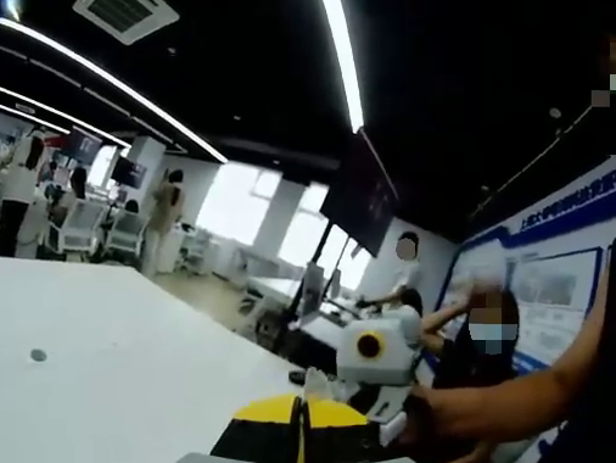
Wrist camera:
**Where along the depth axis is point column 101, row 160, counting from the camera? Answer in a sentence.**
Along the camera's viewing axis, point column 101, row 160 is 458 cm out.

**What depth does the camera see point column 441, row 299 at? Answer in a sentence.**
By my estimate, point column 441, row 299 is 369 cm from the camera.

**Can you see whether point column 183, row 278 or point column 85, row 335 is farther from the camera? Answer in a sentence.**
Between point column 183, row 278 and point column 85, row 335, the greater distance from the camera belongs to point column 183, row 278.

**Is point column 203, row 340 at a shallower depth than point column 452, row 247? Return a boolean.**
True

